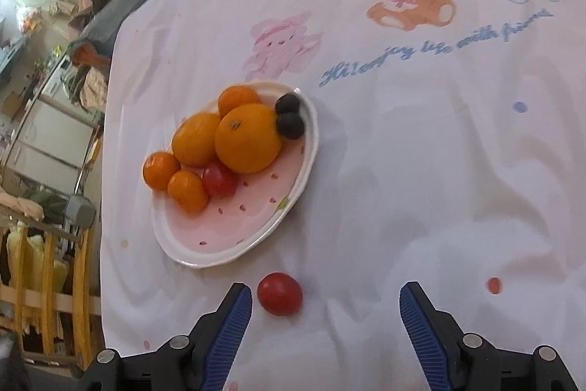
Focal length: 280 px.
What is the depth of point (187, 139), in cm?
23.2
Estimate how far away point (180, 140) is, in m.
0.234
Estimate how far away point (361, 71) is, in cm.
22.7
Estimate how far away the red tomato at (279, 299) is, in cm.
19.7
